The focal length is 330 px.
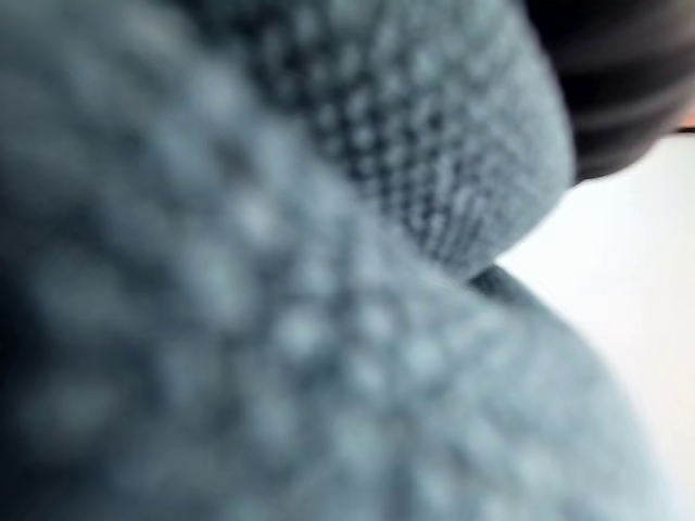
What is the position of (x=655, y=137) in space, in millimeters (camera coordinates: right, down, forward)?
(65, -29, 69)

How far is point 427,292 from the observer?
0.04m

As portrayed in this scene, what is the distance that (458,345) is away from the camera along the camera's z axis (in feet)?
0.13

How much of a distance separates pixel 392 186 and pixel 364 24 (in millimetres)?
19

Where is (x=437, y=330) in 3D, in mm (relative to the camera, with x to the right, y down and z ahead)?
(10, 7, 41)

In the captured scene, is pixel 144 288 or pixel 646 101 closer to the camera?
pixel 144 288

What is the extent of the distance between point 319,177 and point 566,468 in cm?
6.5

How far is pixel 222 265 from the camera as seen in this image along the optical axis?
4.3cm

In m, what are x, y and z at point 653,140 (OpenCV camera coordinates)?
(0.064, -0.028, 0.070)

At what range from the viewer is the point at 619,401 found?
0.208 ft

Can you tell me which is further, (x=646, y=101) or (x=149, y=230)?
(x=646, y=101)

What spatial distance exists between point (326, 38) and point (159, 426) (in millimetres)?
58

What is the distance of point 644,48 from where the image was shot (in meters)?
0.06

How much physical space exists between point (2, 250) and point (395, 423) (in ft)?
0.16

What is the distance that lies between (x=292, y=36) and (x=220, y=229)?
3.2 centimetres

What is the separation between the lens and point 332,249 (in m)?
0.05

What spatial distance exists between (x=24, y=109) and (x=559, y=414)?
0.08m

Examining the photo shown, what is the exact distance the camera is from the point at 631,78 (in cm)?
6.0

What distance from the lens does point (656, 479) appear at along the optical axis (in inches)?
2.96

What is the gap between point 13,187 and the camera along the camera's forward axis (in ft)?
0.11
